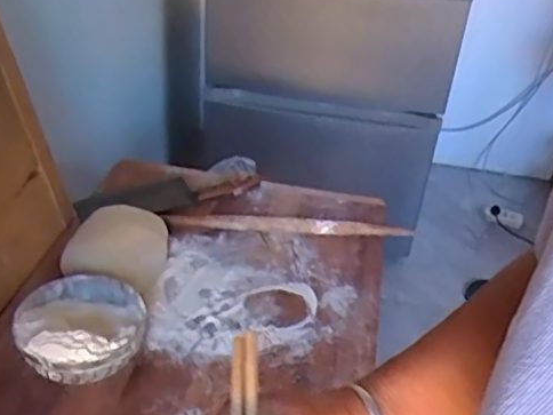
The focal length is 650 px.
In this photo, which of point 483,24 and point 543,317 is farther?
point 483,24

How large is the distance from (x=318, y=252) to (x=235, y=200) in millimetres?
183

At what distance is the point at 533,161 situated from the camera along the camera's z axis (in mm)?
2353

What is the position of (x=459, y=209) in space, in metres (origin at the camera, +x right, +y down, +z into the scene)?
(0.644, 0.008, 2.281)

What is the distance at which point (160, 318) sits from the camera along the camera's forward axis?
0.86 meters

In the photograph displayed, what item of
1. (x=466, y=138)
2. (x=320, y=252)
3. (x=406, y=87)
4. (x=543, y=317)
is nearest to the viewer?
(x=543, y=317)

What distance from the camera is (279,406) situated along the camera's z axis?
372mm

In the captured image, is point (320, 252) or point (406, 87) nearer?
point (320, 252)

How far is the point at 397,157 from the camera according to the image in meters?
1.74

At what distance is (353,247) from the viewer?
1016 mm

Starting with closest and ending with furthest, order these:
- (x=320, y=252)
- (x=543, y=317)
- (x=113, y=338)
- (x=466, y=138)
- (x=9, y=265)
(x=543, y=317) < (x=113, y=338) < (x=9, y=265) < (x=320, y=252) < (x=466, y=138)

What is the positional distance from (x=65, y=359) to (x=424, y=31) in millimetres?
1180

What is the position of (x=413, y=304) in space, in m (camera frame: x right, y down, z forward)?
(0.395, 0.281, 1.875)

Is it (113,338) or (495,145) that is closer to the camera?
(113,338)

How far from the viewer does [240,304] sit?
88.2 centimetres

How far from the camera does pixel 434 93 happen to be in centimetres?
163.2

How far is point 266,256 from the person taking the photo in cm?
99.0

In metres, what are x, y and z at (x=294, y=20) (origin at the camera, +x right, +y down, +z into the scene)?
(0.044, -0.456, 1.605)

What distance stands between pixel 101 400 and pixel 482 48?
1.82m

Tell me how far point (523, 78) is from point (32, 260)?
1809 millimetres

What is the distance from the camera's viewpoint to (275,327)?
2.828 ft

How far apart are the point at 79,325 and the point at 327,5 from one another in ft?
3.53

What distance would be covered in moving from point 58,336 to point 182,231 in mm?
330
